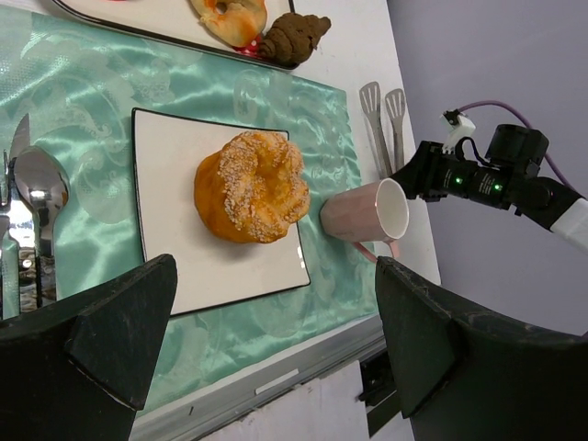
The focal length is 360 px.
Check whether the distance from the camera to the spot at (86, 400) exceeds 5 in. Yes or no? no
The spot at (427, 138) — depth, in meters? ~0.845 m
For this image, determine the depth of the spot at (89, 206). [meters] ~0.335 m
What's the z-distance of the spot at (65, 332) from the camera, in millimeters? ~74 mm
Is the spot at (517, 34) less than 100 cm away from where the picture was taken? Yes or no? yes
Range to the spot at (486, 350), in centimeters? ~6.8 cm
